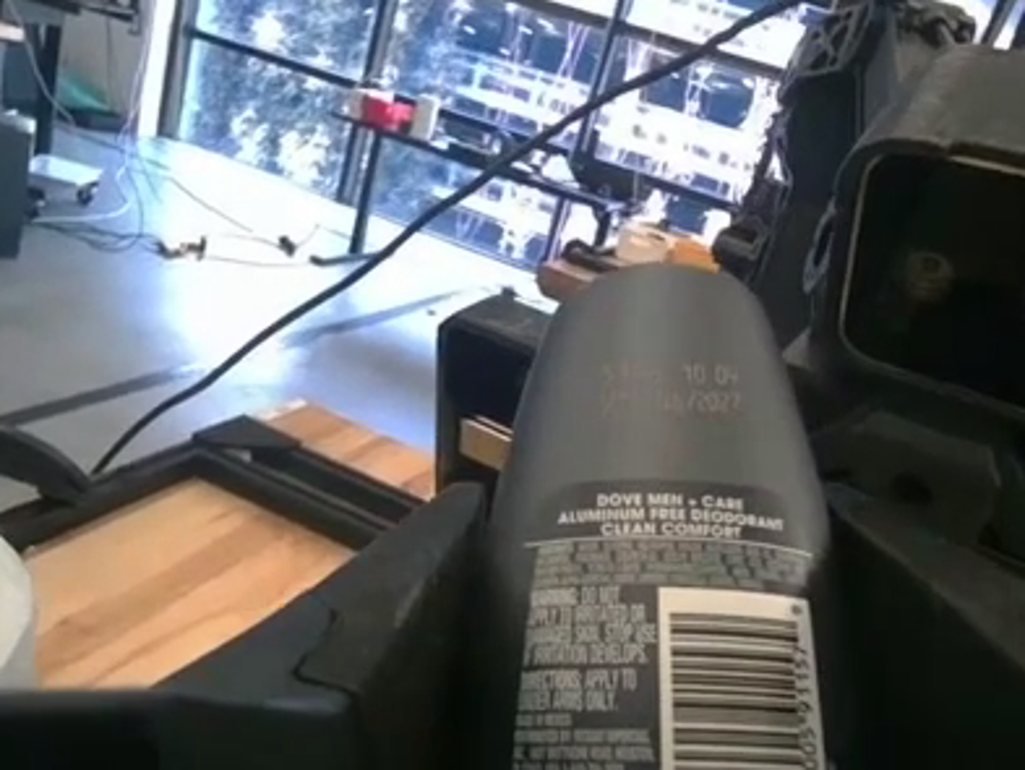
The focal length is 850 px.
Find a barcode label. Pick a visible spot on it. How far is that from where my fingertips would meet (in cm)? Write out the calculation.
Where the fingertips would meet: pixel (660, 524), depth ~ 11.0 cm
Barcode label: pixel (739, 708), depth ~ 7.3 cm
Ahead = object depth - fingertip depth = 7.3 - 11.0 = -3.7 cm
Right of the fingertips ~ 0.3 cm
Down from the fingertips ~ 1.0 cm
Distance = sqrt(ahead**2 + right**2 + down**2) = sqrt((-3.7)**2 + 0.3**2 + 1.0**2) = 3.8 cm
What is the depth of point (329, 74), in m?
4.813
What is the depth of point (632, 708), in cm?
7.2
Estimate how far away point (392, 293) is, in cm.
431.5
